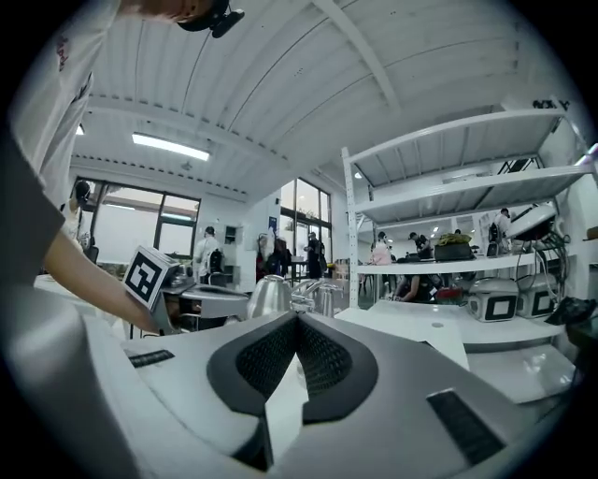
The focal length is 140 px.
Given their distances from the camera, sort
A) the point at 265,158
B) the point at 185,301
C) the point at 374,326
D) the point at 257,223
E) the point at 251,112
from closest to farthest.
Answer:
the point at 185,301, the point at 374,326, the point at 251,112, the point at 265,158, the point at 257,223

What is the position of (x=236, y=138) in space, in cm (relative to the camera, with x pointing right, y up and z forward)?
(-92.1, 148.1, 173.3)

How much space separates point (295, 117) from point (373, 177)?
128.5 cm

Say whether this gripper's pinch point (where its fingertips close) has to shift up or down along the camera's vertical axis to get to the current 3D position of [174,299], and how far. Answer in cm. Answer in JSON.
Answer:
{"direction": "down", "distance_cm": 3.3}

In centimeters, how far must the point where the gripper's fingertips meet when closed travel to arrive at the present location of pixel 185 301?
16.8

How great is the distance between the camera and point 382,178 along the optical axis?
1.193m

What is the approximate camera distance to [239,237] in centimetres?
324.3

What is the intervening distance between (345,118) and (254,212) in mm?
3220

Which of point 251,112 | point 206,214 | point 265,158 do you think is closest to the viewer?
point 251,112

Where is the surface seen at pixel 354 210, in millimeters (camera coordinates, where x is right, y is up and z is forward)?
(383, 198, 923)

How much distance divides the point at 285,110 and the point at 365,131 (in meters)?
1.057

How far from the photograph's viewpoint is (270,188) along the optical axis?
10.006 ft

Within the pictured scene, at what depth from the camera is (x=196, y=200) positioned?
3.069 meters

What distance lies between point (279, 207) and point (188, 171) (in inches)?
109.02

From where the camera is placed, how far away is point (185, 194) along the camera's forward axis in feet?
9.340

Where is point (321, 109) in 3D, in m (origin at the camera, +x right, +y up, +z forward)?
(0.285, 1.603, 1.379)

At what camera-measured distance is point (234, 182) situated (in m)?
3.099

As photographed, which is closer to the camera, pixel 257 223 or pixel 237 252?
pixel 237 252

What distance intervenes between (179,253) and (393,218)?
4.062 metres

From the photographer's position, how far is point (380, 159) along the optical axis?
0.947m

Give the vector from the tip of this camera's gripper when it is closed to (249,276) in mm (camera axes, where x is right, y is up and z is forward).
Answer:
(-1183, -860, 3147)

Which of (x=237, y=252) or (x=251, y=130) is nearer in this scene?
(x=251, y=130)

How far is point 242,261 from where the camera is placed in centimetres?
320.1

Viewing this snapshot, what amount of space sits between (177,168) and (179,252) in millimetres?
1892

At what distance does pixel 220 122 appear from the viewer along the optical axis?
57.16 inches

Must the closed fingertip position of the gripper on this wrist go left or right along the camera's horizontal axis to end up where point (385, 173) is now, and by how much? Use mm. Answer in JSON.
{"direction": "right", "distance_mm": 799}

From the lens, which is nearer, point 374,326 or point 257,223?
point 374,326
